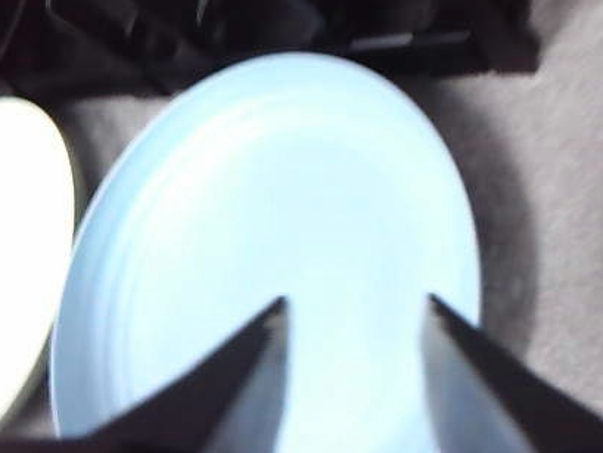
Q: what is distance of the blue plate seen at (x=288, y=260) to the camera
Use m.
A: 0.28 m
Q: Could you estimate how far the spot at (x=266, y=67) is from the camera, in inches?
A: 11 in
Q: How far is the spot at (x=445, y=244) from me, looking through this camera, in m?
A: 0.23 m
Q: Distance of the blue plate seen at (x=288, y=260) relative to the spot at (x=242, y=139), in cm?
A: 6 cm
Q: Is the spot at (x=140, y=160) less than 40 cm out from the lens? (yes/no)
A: yes
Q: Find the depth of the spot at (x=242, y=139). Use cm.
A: 31 cm
